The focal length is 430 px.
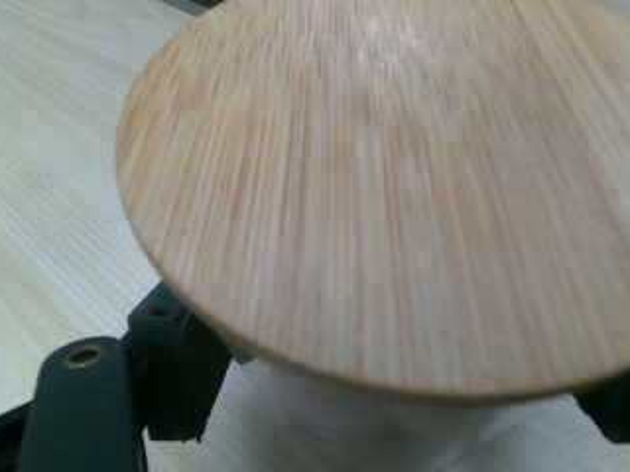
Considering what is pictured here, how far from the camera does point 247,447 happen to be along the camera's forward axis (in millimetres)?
108

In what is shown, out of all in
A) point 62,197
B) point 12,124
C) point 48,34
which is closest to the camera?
point 62,197

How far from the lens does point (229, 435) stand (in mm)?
110

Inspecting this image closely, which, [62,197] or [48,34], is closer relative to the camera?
[62,197]

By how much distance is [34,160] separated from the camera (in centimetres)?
17.5

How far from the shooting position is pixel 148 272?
0.141 meters

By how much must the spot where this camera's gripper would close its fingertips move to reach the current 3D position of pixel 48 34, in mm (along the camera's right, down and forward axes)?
(-154, -111, 118)

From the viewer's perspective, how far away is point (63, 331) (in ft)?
0.430

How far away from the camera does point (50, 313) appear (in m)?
0.135

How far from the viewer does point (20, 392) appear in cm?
12.1

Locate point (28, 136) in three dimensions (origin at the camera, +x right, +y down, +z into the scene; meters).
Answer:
(-0.117, -0.041, 0.183)

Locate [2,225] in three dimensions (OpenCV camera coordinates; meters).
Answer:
(-0.109, -0.004, 0.156)

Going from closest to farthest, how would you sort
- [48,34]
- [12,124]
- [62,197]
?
[62,197] → [12,124] → [48,34]

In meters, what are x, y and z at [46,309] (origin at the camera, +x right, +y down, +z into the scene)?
(-0.082, 0.023, 0.135)

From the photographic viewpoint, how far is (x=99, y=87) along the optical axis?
0.655ft

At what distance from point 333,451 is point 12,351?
99 mm

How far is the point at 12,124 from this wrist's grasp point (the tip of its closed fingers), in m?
0.171

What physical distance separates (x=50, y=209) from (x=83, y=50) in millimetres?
103

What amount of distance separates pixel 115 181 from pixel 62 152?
31 mm

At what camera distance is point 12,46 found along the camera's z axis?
22.5 cm

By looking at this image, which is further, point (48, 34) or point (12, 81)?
point (48, 34)

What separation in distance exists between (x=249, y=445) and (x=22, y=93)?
0.617 ft

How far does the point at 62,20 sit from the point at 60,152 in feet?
0.351

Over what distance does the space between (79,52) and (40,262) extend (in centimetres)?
12.5
